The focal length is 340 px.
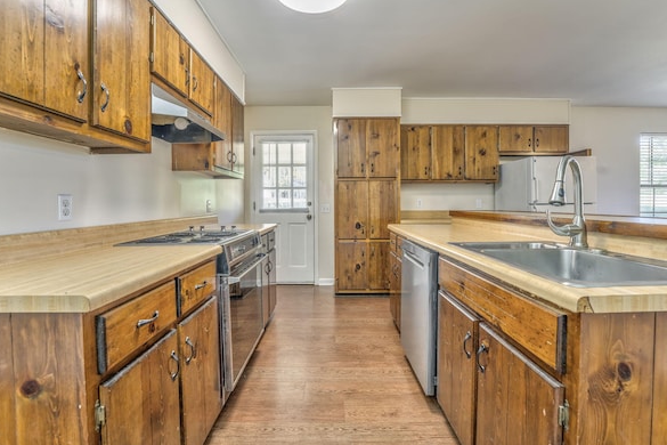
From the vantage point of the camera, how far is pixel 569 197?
3.86 metres

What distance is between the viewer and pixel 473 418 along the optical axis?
1.31 meters

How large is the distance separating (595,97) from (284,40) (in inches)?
158

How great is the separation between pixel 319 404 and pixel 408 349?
66 centimetres

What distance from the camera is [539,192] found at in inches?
148

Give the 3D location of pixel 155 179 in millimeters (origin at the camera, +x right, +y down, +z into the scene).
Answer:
(-1204, -290, 2351)

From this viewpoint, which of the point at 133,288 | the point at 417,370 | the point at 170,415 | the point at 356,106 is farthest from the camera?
the point at 356,106

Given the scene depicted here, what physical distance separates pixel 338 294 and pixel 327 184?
1.48 metres

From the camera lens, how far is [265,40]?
9.39 feet

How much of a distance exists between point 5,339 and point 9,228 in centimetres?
65

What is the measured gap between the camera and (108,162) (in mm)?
1846

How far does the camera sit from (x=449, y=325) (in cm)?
154

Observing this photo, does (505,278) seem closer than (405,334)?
Yes

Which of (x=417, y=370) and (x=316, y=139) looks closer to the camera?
(x=417, y=370)

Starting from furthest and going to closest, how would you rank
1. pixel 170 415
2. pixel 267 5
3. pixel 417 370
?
pixel 267 5 → pixel 417 370 → pixel 170 415

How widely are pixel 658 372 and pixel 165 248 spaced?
1766 millimetres

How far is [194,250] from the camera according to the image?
1532 mm

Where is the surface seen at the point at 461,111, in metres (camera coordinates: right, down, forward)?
(1.64, -1.43, 4.39)

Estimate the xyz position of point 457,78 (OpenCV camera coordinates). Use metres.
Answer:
(1.34, -1.55, 3.69)

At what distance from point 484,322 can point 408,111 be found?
363 centimetres

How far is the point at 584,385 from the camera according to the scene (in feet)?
2.56

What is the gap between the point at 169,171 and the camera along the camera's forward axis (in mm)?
2558

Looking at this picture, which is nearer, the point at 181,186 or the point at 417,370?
the point at 417,370
